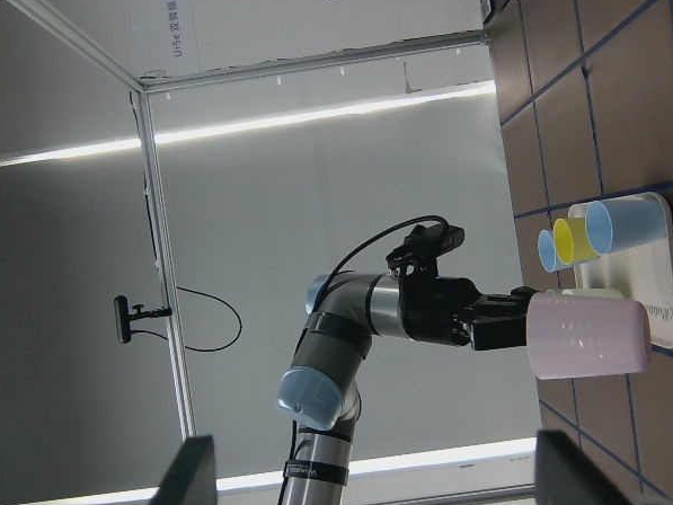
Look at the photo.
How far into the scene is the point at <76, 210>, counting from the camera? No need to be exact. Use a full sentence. The distance between the lens and the point at <76, 210> is 261 centimetres.
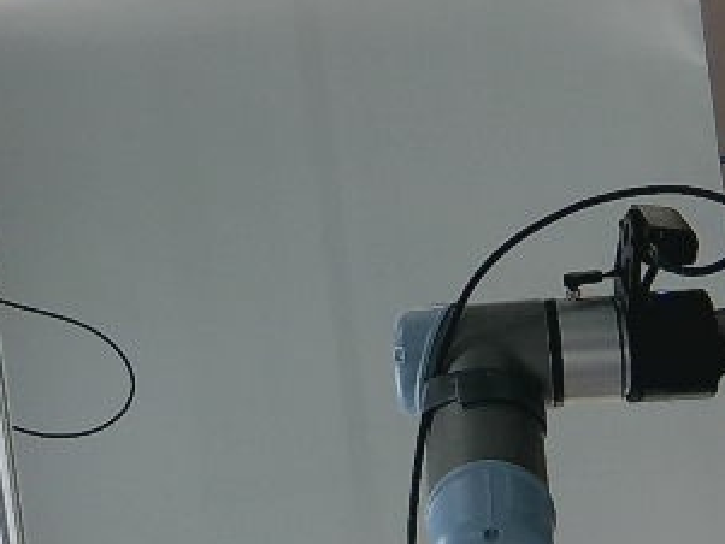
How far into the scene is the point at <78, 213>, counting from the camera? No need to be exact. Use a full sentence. The distance between the lens and the point at <78, 213> is 260 centimetres.
